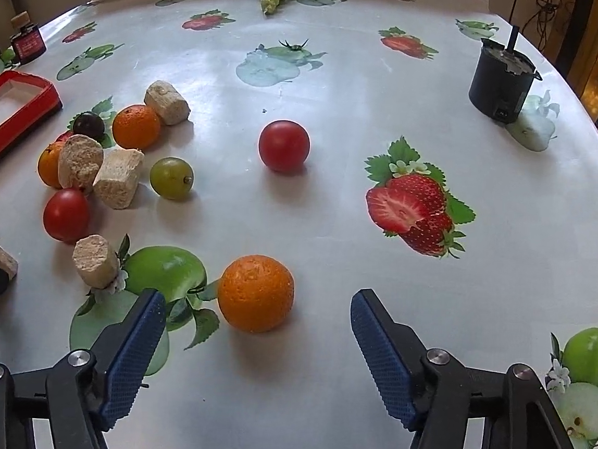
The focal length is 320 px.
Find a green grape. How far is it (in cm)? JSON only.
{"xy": [172, 178], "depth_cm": 18.4}
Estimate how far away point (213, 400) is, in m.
0.126
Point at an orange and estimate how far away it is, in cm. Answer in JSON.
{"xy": [256, 286], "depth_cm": 12.9}
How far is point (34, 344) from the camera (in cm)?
14.0
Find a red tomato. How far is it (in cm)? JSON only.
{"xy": [282, 142], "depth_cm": 18.7}
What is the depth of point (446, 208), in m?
0.178
